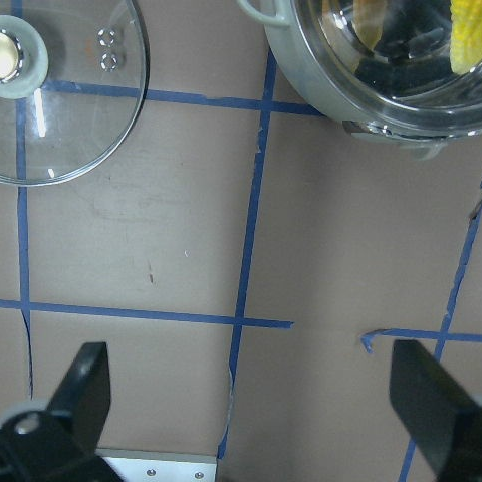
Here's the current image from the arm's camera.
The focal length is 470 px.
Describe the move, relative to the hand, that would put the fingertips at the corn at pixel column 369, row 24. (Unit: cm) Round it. right by 12 centimeters; up by 17 centimeters; forward by 29 centimeters
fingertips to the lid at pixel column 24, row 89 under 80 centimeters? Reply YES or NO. YES
